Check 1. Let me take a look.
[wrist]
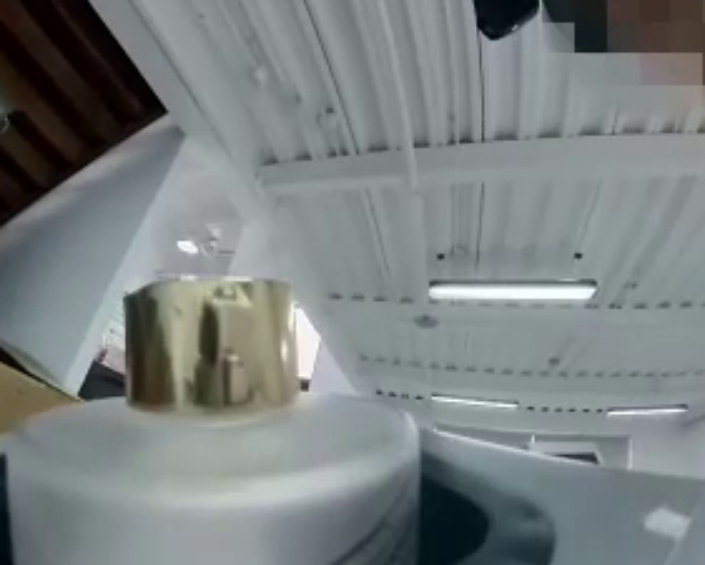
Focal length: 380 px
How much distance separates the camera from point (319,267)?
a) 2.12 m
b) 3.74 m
b
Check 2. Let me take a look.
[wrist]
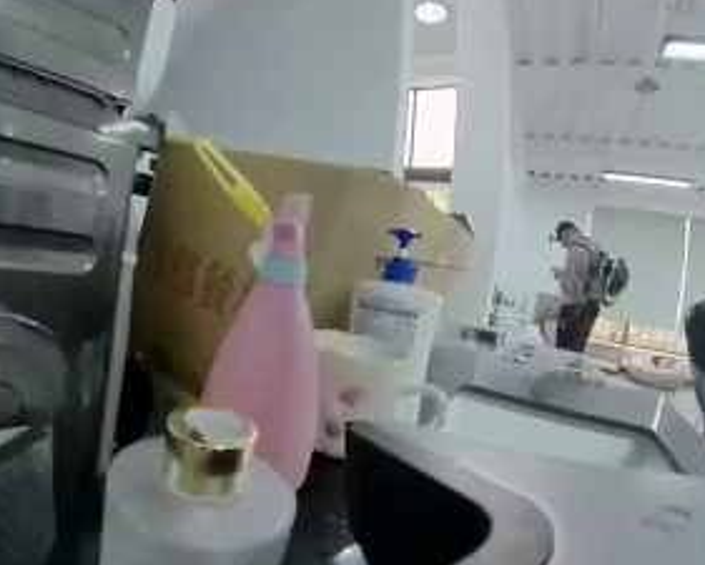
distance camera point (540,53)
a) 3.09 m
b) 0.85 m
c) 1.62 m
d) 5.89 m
a
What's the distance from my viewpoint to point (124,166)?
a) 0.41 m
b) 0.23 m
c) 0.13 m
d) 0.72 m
a
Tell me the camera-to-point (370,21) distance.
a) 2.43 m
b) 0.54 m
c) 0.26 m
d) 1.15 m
d
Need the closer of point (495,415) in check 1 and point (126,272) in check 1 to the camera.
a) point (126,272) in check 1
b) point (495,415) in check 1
a
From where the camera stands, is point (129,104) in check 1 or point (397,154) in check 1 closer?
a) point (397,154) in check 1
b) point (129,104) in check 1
b
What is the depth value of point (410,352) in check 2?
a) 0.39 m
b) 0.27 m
a
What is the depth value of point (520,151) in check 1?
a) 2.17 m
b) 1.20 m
a
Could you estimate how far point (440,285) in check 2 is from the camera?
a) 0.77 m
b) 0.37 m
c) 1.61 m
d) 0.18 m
a
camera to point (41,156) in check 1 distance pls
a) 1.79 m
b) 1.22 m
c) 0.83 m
a
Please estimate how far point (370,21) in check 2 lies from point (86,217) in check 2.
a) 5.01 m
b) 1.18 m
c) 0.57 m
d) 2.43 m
b
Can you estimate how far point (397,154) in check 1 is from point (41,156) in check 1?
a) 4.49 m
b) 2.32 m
b
